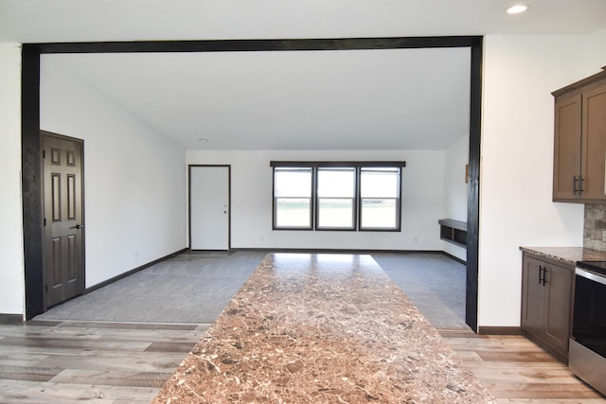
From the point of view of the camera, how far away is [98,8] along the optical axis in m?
2.39

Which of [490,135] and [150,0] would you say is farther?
[490,135]

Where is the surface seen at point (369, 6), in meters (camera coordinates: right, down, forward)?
(0.53, -1.54, 2.32)

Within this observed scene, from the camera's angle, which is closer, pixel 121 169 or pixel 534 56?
pixel 534 56

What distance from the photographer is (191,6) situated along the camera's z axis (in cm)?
235

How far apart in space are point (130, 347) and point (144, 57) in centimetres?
302

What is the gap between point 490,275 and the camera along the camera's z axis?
2.83 metres

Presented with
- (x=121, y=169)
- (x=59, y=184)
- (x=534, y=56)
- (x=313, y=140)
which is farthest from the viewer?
(x=313, y=140)

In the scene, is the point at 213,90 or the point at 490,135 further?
the point at 213,90

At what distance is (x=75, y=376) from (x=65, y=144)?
8.57 ft

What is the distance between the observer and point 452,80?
3.64m

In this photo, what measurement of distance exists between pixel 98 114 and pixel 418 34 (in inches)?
159

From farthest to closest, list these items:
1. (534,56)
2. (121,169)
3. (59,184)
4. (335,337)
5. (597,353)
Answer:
(121,169) > (59,184) > (534,56) > (597,353) > (335,337)

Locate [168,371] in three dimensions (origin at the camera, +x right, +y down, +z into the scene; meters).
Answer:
(-1.01, 1.27, 2.21)

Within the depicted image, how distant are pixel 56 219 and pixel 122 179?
1.23 m

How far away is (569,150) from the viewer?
2.61 metres

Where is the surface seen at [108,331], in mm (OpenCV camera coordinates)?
(-1862, 1241, 2818)

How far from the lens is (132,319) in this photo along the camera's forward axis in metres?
3.09

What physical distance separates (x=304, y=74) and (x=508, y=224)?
9.06 ft

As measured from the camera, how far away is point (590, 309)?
6.85 ft

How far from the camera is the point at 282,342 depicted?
938mm

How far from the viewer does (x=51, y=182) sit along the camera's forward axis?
328 centimetres

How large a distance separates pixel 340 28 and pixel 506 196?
2203 mm
